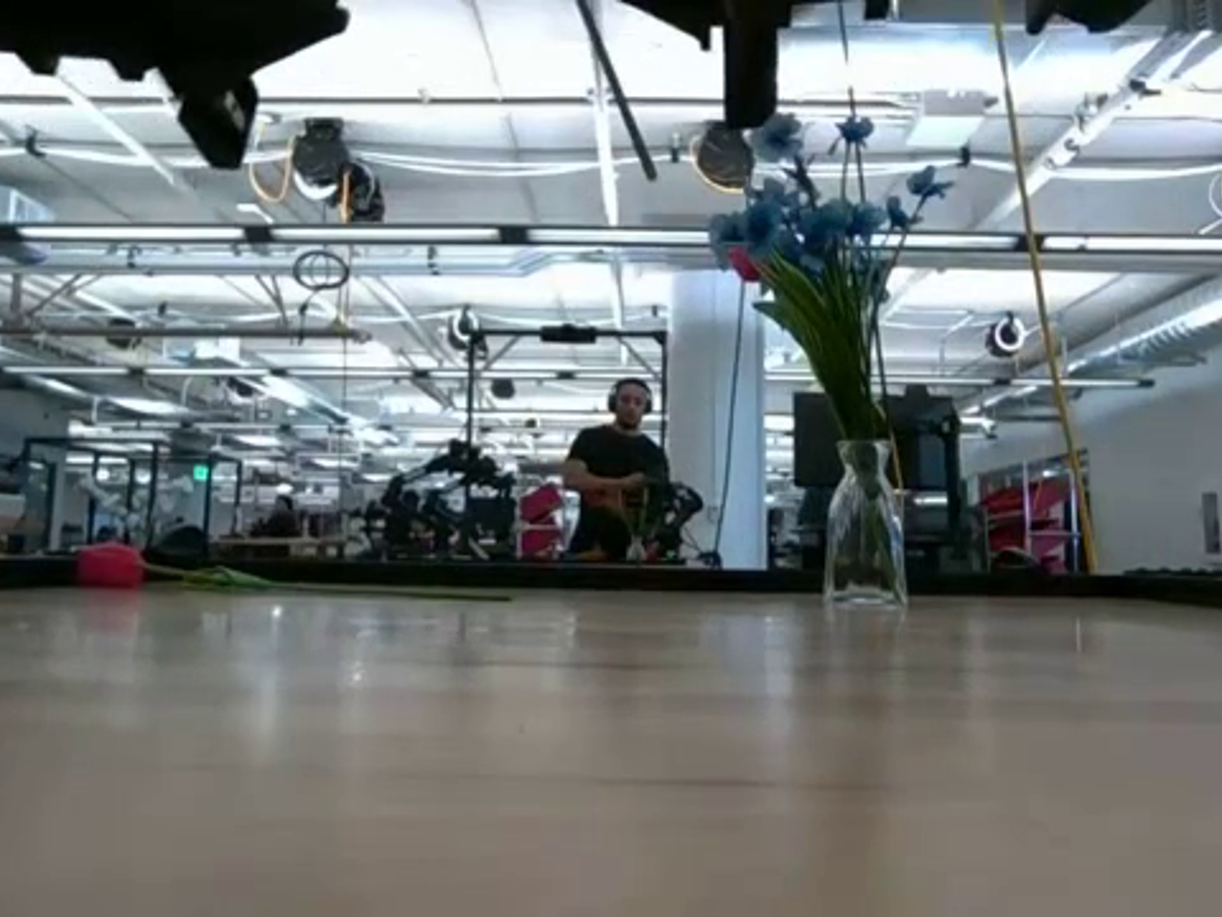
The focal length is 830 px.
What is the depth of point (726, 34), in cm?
44.1
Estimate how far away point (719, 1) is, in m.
0.372
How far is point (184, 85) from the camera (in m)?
0.405
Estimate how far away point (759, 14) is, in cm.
39.0
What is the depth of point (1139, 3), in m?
0.358
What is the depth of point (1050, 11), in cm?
33.4
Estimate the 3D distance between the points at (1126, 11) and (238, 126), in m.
0.441
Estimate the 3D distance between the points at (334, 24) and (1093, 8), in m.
0.338
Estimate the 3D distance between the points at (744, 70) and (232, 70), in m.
0.249
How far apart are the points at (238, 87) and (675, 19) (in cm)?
25.8
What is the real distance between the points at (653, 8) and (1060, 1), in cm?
16.7
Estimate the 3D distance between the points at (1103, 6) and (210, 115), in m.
0.439
